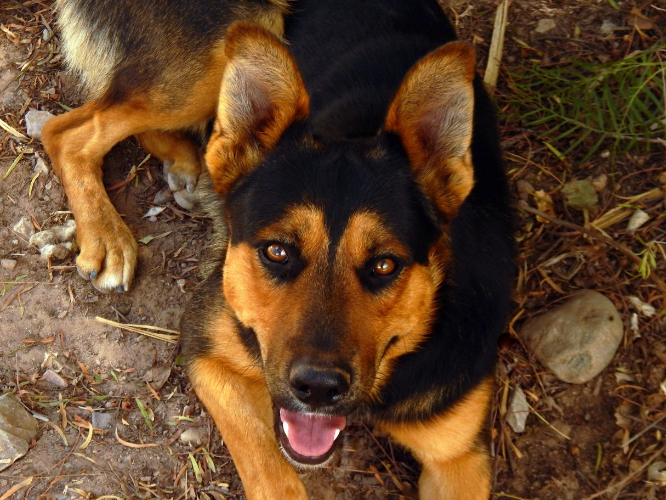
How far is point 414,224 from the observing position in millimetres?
2537

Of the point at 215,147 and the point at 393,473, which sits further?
the point at 393,473

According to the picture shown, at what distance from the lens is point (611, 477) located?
337cm

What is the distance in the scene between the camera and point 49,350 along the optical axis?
3.56 metres

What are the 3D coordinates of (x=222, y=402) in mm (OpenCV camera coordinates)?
(-532, 732, 3066)

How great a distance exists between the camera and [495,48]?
173 inches

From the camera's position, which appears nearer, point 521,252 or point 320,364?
point 320,364

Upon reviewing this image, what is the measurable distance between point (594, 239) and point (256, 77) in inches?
95.9

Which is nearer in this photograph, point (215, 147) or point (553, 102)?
point (215, 147)

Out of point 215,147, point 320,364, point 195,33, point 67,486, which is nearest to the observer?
point 320,364

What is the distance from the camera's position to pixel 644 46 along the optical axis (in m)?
4.20

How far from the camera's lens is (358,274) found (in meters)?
2.41

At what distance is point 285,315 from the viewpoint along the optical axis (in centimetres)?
236

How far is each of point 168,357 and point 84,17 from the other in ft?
7.20

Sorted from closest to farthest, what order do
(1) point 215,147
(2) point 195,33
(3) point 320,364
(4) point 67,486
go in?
(3) point 320,364 → (1) point 215,147 → (4) point 67,486 → (2) point 195,33

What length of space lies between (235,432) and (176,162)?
1.86 m

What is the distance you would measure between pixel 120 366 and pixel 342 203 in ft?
6.16

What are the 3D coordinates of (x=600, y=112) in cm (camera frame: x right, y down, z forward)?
(160, -82, 382)

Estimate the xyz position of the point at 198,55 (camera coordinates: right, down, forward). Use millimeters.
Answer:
(-798, -1156, 3793)

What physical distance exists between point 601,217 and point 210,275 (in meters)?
2.39

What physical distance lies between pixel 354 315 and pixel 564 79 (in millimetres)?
2648

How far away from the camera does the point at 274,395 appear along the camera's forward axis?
7.80 feet

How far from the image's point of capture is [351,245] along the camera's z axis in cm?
239
